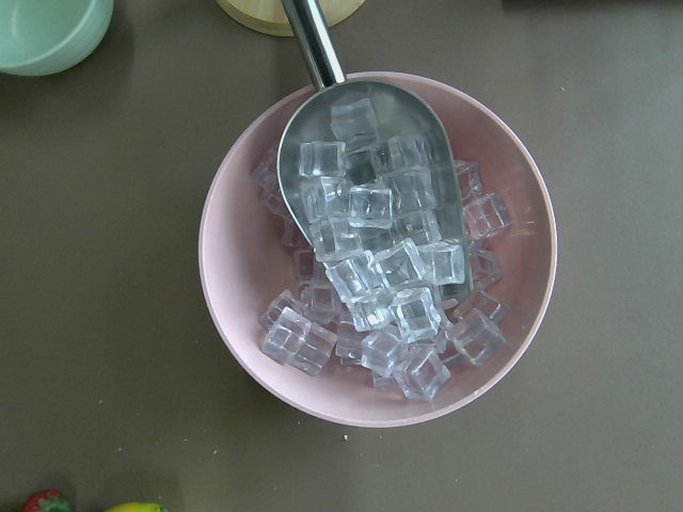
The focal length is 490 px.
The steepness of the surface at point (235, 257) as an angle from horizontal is 74 deg.
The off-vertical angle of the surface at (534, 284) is 11 deg.
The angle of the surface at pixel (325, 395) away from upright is 11 deg.
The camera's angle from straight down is 6 deg.
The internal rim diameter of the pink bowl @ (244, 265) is 7.5 inches.
